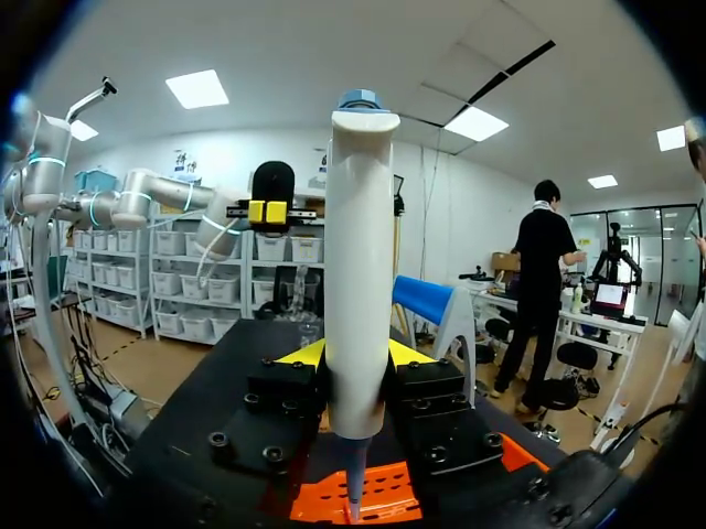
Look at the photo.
> I'd like the distance from the camera to the surface at (x=318, y=203). Answer in centimetres. Format: JSON
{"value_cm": 239}
> From the camera, how far is the surface at (x=308, y=230)? Answer in centimetres. Format: JSON
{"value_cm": 252}
> Is the gap between the camera and the surface at (x=235, y=211) smaller than 50 cm? Format: JSON
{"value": true}
> How far is the surface at (x=206, y=312) away from the surface at (x=297, y=327)? Answer in centimetres. Format: JSON
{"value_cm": 180}
> Looking at this photo, what's the depth of the surface at (x=206, y=312)? Answer in centimetres. Format: JSON
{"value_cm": 206}
